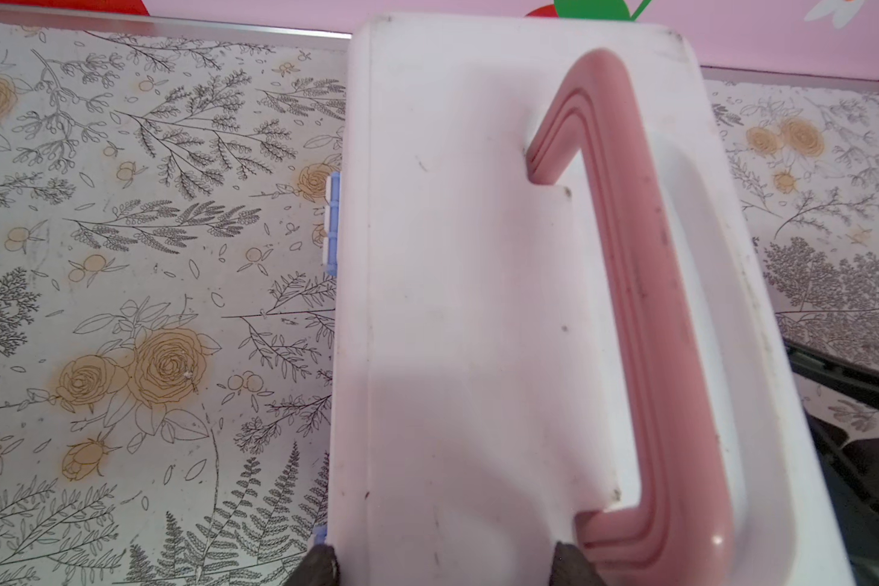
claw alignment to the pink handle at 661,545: 40 mm to the right / 23 mm up
